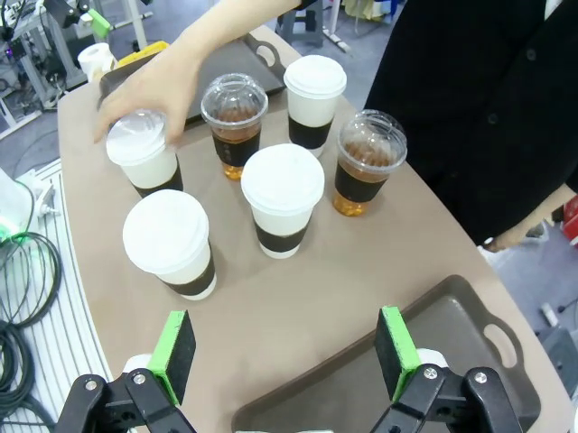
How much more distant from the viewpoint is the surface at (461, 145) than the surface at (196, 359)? 3.6 inches.
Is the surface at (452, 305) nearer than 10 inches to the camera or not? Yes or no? No.
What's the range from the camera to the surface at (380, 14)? 99.3 inches.
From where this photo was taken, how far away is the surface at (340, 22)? 99.5 inches.
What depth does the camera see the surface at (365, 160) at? 14.9 inches.
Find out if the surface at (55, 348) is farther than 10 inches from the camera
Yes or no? Yes.
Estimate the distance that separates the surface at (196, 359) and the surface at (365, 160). 13.1 inches.
